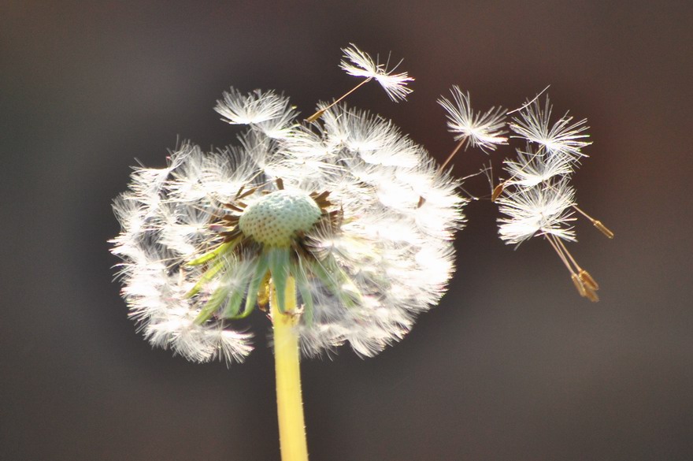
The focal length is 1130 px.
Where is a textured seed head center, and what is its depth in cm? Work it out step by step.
Location: (279, 217)
Edges: (239, 228), (319, 206)
Size in pixels = sqrt((319 - 239)^2 + (228 - 206)^2) = 83 px
True size ≈ 1.1 cm
Distance from the camera = focal length * true size / size in pixels = 1130 * 1.1 / 83 = 15.0 cm
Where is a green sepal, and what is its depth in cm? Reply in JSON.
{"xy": [279, 273], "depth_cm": 14.3}
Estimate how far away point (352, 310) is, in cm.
14.7
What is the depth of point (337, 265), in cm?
14.7
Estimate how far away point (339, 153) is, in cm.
16.6
